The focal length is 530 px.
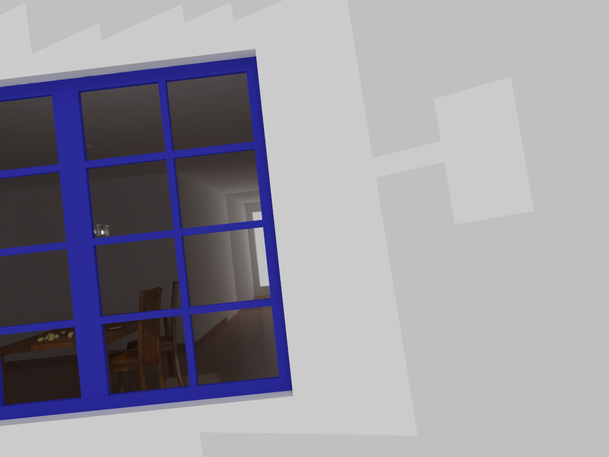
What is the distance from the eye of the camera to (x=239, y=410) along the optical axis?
7.05ft

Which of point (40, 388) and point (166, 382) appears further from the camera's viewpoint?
point (40, 388)

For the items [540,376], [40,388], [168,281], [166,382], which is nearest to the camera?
[540,376]

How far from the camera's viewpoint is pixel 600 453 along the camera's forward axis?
2101mm

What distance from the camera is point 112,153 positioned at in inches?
224

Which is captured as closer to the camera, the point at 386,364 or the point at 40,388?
the point at 386,364

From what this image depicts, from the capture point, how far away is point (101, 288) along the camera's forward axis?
7427mm

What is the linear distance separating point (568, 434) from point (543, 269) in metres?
0.66

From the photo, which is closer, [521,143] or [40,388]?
[521,143]

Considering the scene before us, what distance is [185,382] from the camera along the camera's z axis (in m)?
5.51

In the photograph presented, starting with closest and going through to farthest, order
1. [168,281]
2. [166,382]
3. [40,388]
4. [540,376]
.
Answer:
[540,376]
[166,382]
[40,388]
[168,281]

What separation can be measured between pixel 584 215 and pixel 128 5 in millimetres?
2059

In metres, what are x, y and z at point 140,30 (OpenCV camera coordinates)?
(-0.68, -0.82, 2.19)

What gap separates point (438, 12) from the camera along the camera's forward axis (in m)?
2.16

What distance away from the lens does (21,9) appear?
221 centimetres

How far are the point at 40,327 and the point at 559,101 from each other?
7.76 feet

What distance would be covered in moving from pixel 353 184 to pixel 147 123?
9.81 feet

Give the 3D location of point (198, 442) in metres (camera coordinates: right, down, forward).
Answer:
(-0.43, 0.87, 2.15)

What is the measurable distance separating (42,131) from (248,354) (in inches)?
140

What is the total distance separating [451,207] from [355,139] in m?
0.48

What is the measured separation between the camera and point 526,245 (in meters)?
2.13

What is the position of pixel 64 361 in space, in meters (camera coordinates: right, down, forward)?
(-3.37, 1.87, 7.41)

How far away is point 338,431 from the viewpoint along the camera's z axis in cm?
213
